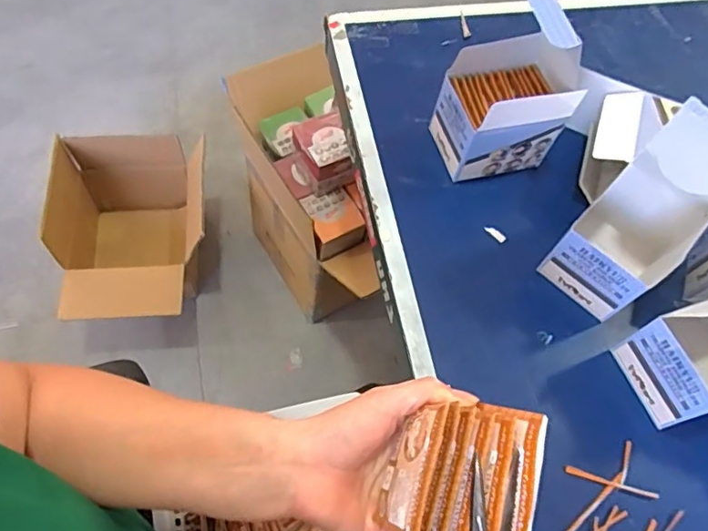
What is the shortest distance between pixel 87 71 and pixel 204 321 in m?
0.932

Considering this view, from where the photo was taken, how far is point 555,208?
582 mm

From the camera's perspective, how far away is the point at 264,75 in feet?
3.596

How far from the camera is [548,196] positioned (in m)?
0.589

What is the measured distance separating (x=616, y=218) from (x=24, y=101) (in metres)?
1.670

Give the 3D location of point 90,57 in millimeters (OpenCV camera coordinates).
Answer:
(-831, -655, 1705)

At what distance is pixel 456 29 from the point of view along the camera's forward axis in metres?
0.705

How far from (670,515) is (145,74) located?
1707 millimetres

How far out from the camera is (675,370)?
449mm

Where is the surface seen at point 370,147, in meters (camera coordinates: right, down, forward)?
(0.017, -0.129, 0.602)

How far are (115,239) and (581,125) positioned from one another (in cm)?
117.3

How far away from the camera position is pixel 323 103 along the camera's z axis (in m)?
1.110

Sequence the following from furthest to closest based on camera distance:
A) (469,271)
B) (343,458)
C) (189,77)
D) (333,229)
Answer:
1. (189,77)
2. (333,229)
3. (469,271)
4. (343,458)

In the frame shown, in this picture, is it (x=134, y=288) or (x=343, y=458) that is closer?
(x=343, y=458)

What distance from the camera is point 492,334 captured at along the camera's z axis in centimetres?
51.5

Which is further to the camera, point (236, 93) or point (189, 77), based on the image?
point (189, 77)

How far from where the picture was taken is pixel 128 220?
57.33 inches

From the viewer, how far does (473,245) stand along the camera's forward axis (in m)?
0.557

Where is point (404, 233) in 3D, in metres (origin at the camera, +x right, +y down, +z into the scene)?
(0.049, -0.031, 0.547)

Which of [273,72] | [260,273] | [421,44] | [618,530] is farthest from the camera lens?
[260,273]

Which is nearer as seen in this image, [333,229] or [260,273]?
[333,229]

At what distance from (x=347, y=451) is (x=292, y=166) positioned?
802 millimetres

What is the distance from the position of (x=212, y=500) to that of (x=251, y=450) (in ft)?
0.138
